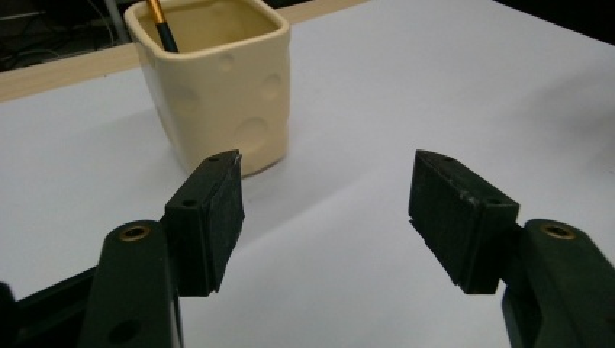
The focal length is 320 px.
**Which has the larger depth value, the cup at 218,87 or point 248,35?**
point 248,35

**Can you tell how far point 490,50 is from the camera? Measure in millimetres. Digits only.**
411

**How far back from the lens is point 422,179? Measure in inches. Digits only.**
3.9

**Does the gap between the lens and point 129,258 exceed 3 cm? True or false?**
True.

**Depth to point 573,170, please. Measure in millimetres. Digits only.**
272

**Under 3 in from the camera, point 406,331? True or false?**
False.

